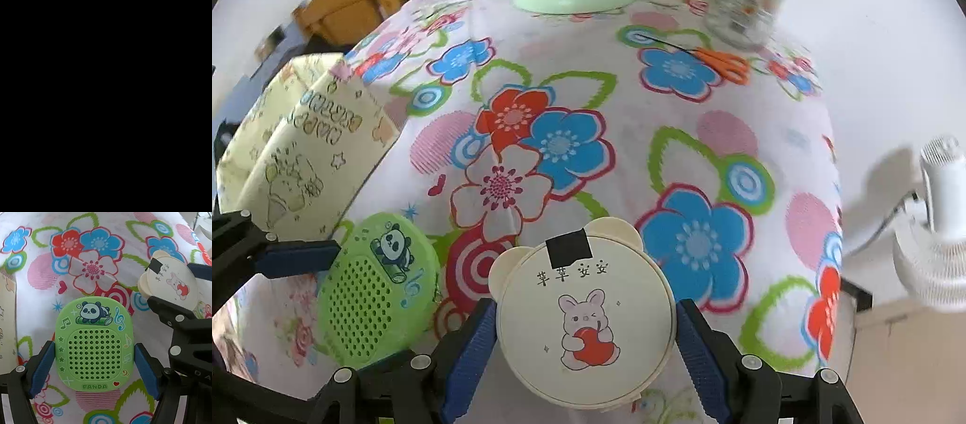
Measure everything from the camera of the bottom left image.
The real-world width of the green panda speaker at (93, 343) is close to 0.072 m.
